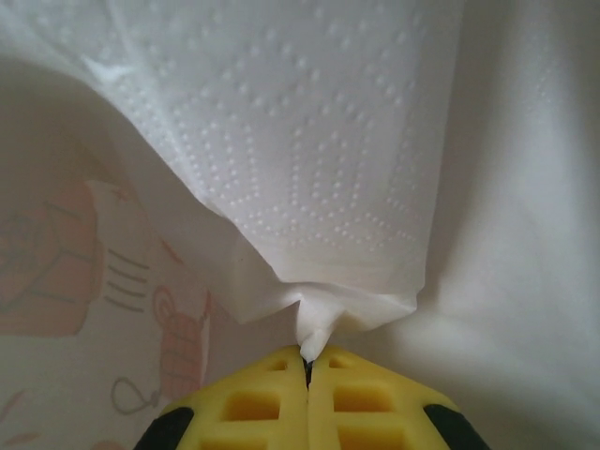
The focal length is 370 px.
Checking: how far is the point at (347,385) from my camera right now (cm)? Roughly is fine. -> approximately 7 centimeters
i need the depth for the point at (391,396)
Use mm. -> approximately 67 millimeters
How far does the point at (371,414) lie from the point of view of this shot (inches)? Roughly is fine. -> approximately 2 inches
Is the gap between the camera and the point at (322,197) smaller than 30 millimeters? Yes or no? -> no
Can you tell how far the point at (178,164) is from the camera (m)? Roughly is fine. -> approximately 0.06 meters
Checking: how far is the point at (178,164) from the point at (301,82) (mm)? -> approximately 24 millimeters
